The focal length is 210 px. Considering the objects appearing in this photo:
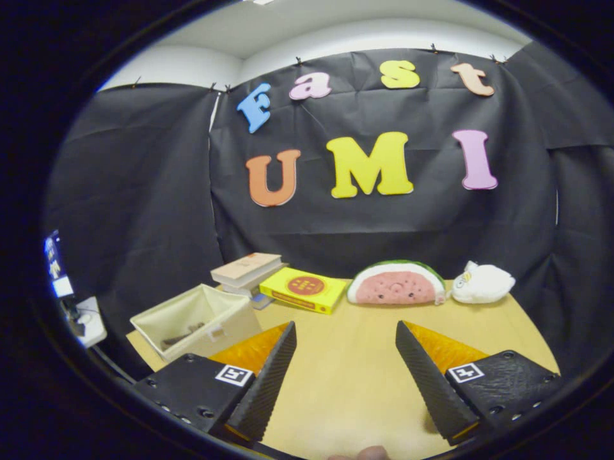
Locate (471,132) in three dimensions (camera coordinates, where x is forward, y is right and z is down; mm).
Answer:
(576, 671, -506)

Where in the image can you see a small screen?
(55, 263)

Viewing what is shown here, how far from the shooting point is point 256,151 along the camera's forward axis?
1.07 m

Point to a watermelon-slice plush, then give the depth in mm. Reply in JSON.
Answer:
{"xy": [395, 283], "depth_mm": 537}

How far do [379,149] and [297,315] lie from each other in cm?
80.5

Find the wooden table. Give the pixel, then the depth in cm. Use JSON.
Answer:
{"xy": [358, 377], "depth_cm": 30.2}

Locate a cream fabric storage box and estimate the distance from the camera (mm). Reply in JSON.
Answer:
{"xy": [198, 321], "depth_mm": 492}

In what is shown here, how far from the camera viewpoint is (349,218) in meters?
0.90

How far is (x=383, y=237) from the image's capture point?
84.0 centimetres

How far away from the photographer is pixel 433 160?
693 mm

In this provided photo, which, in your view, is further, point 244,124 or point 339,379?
point 244,124

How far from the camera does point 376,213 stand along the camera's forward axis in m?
0.84

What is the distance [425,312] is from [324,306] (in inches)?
11.79

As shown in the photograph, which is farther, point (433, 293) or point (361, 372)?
point (433, 293)

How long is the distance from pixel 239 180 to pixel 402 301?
3.570 ft

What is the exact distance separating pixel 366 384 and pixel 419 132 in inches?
39.64

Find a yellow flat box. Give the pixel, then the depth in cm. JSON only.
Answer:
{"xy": [303, 289], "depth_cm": 64.9}

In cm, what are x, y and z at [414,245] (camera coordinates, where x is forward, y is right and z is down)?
(78.9, 45.0, 7.4)

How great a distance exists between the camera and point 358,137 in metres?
0.81

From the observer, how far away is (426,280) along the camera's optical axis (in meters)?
0.50

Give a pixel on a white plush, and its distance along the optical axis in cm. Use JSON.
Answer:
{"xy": [483, 283], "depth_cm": 40.6}

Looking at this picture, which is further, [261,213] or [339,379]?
[261,213]

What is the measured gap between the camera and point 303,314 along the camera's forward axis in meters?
0.60
